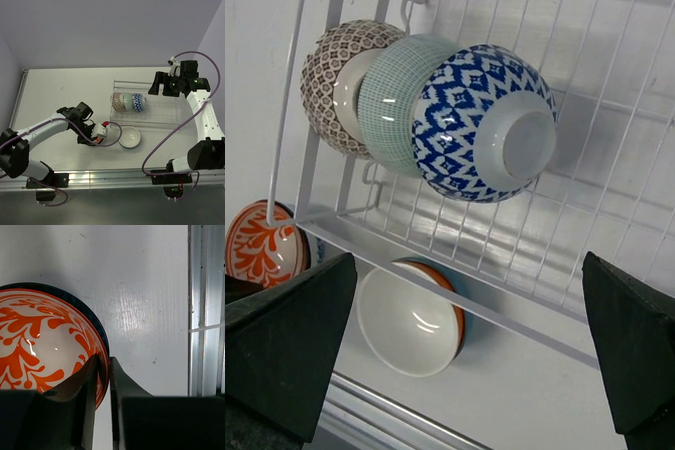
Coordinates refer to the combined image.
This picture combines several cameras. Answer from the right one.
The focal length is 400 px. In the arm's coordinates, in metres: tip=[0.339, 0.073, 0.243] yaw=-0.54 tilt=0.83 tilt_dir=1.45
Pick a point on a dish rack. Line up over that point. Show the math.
Dish rack: pixel (635, 174)
Spot straight below the gripper: (582, 203)
Offset right in the image ≈ 0.043 m
Offset up in the image ≈ 0.026 m
Image right, in the arm's axes = (cos(yaw), sin(yaw)) = (cos(-0.54), sin(-0.54)) = (0.858, -0.514)
Image up, in the arm's axes = (-sin(yaw), cos(yaw)) = (0.514, 0.858)
Move = offset right × image right + offset up × image up = 0.043 × (0.858, -0.514) + 0.026 × (0.514, 0.858) = (0.050, 0.000) m
Goal = tip + move = (0.339, 0.073) + (0.050, 0.000) = (0.389, 0.073) m
Distance to move = √(0.050² + 0.000²) = 0.050 m
Lined up to begin with (within 0.02 m)? 0.050 ≥ 0.02, so no
